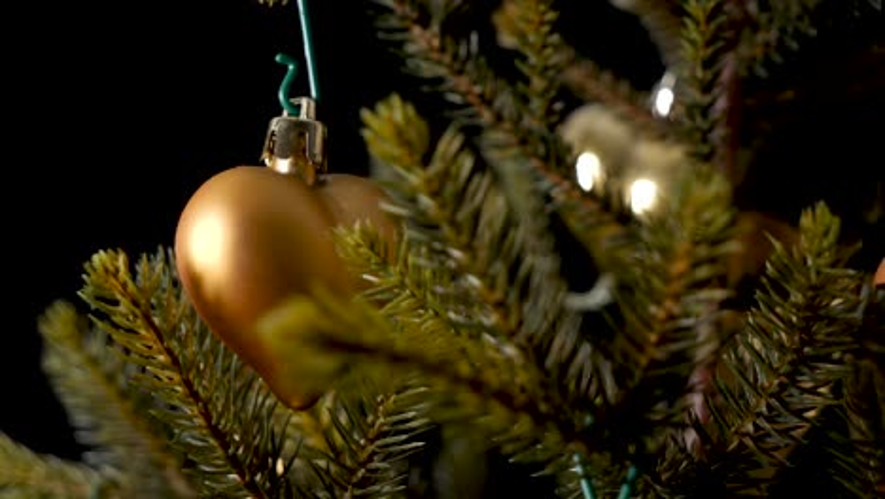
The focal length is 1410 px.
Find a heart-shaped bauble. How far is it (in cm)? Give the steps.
Location: (267, 256)
Edge pixels: (239, 354), (294, 176)
Span in pixels = √((294 − 239)² + (354 − 176)²) = 186 px
Physical span ≈ 4.8 cm
Distance = focal length × physical span ÷ span in pixels = 1410 × 4.8 ÷ 186 = 36.4 cm
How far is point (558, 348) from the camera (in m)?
0.30
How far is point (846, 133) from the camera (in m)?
0.48
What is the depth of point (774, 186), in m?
0.49
